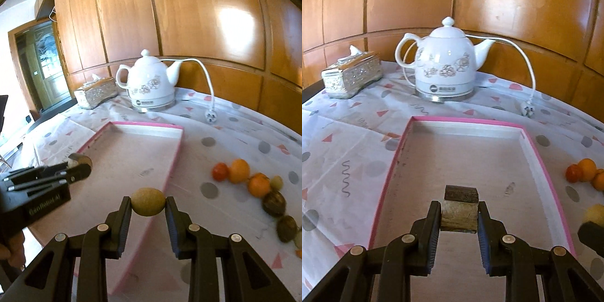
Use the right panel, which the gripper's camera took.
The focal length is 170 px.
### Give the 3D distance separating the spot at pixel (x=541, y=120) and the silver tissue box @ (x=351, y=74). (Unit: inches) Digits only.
19.3

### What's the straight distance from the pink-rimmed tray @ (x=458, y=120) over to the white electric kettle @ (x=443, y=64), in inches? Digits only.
5.6

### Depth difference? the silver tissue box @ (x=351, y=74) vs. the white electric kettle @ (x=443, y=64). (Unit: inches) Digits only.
1.9

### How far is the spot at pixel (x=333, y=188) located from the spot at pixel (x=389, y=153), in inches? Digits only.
3.8

